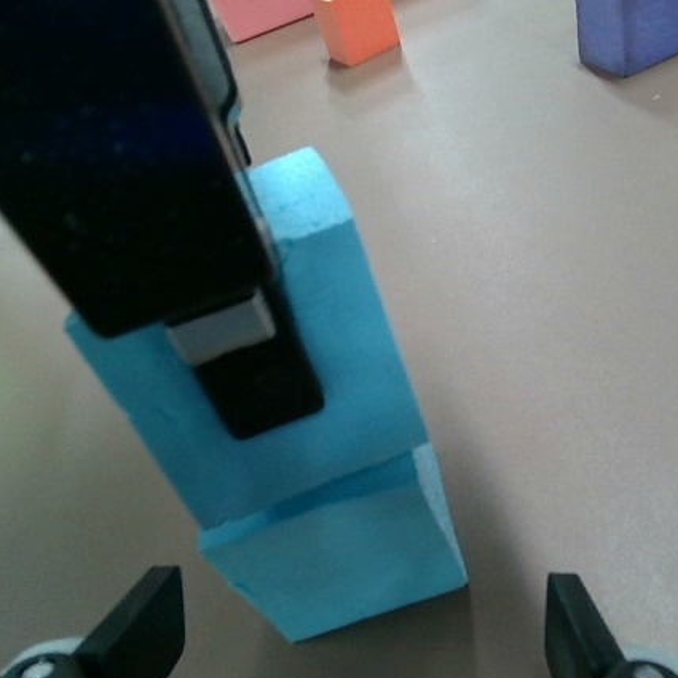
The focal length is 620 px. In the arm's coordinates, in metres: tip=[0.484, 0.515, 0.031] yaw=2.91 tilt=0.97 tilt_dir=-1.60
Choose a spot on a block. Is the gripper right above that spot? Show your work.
Block: pixel (638, 21)
Where the gripper would land: (370, 584)
Offset right in the picture ~ 0.171 m
Offset up in the picture ~ 0.355 m
Picture right, in the arm's axes = (cos(yaw), sin(yaw)) = (cos(2.91), sin(2.91)) = (-0.973, 0.230)
Picture up, in the arm's axes = (-sin(yaw), cos(yaw)) = (-0.230, -0.973)
Move = offset right * picture right + offset up * picture up = 0.171 * (-0.973, 0.230) + 0.355 * (-0.230, -0.973) = (-0.248, -0.306) m
Goal = tip + move = (0.484, 0.515) + (-0.248, -0.306) = (0.236, 0.209) m
Distance to move = sqrt((-0.248)**2 + (-0.306)**2) = 0.394 m
Lined up (within 0.02 m)? 0.394 >= 0.02, so no
